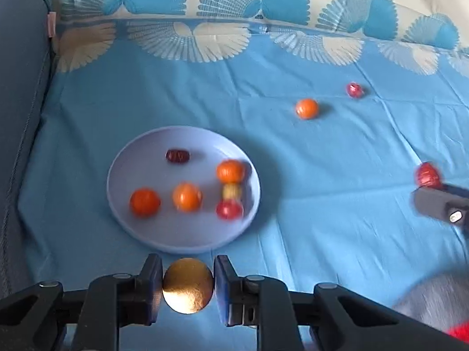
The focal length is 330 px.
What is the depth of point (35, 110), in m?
0.49
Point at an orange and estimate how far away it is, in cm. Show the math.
Pixel: (188, 291)
Edge pixels: (188, 257), (188, 314)
Size in pixels = 314 − 257 = 57 px
Physical size ≈ 2.3 cm
Distance from the camera = focal length × physical size ÷ size in pixels = 330 × 2.3 ÷ 57 = 13.3 cm
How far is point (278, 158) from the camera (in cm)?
49.0
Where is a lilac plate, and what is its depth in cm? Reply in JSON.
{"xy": [120, 170], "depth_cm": 43.4}
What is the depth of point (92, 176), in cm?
44.7
